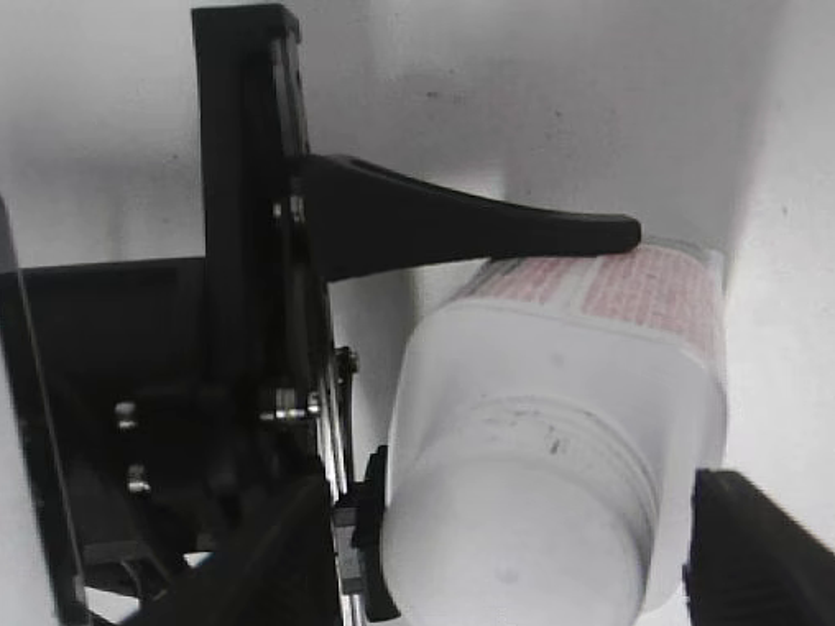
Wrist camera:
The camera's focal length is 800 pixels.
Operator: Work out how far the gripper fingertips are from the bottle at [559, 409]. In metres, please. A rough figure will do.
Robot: It measures 0.02 metres.
